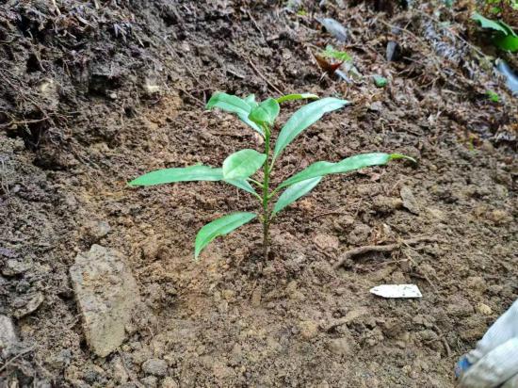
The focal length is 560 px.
how far between the plant stem located at [266, 197] and the point at [431, 201]
About 10.2 inches
how far between the broad green leaf located at [343, 166] and the rock located at [104, 297]
About 10.1 inches
how far between the young plant located at [265, 160] and the white paper scrap located at [396, 291]
About 8.3 inches
